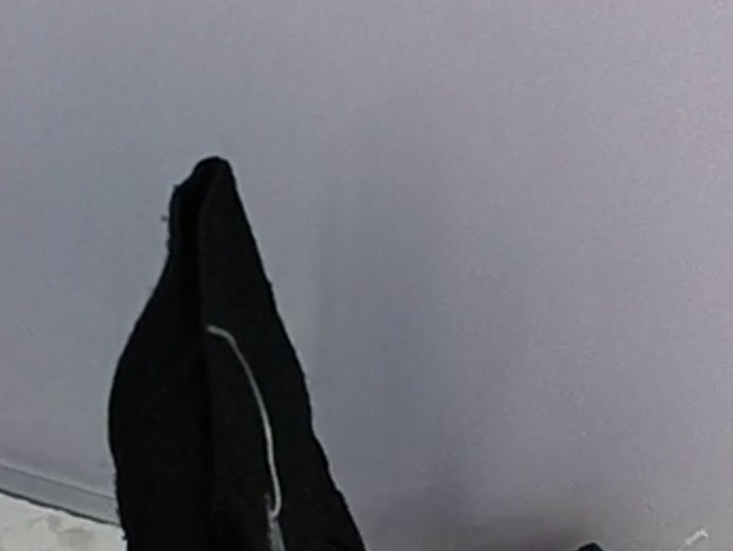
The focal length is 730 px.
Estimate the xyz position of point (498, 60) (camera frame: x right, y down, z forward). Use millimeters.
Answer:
(59, -93, 307)

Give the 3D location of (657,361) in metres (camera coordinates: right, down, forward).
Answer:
(0.167, 0.047, 0.394)

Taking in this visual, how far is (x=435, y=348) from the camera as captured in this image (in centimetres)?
40.5

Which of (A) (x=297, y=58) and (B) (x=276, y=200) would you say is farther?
(B) (x=276, y=200)

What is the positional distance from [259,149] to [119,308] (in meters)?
0.141

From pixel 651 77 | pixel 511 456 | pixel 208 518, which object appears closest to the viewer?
pixel 208 518

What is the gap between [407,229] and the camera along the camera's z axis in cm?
36.3

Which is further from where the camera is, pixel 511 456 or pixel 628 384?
pixel 511 456

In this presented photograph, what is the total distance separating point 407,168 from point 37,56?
0.620 ft

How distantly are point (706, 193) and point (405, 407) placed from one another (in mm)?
212

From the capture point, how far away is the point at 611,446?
0.438m

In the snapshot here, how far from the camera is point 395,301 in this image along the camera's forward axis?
0.388 meters

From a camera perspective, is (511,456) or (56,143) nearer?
(56,143)

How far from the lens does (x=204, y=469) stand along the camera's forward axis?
0.293 feet

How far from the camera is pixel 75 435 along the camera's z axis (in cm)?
48.9

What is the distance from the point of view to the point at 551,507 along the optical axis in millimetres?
479

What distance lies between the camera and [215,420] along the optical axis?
0.299ft

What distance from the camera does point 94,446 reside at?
1.626ft

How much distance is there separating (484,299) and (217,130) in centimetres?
16.2

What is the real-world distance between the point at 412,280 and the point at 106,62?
0.188 meters

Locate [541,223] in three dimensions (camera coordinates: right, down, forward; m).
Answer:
(0.086, -0.025, 0.351)

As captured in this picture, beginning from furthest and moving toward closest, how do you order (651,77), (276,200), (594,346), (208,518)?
(594,346), (276,200), (651,77), (208,518)

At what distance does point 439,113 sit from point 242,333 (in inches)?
9.46
